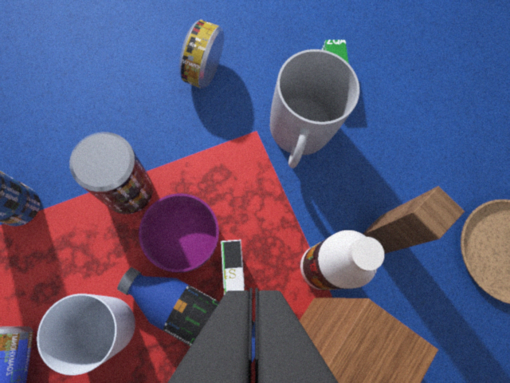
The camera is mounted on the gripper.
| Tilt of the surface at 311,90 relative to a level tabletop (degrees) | 86 |
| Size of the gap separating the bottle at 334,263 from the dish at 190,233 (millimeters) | 112 |
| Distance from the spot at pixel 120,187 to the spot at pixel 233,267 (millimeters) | 147 |
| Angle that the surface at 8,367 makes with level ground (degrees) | 41 |
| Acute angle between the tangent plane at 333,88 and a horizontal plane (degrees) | 88 |
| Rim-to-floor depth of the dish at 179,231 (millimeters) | 35 |
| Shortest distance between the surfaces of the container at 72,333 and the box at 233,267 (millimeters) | 109 |
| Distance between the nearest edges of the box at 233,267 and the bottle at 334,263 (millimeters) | 80 |
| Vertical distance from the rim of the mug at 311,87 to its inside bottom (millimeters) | 108 |
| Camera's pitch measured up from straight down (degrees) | 16 |
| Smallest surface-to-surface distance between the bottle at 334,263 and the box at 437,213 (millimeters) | 40 |
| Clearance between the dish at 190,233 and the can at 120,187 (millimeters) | 15 |
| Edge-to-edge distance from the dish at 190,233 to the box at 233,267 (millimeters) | 7 |
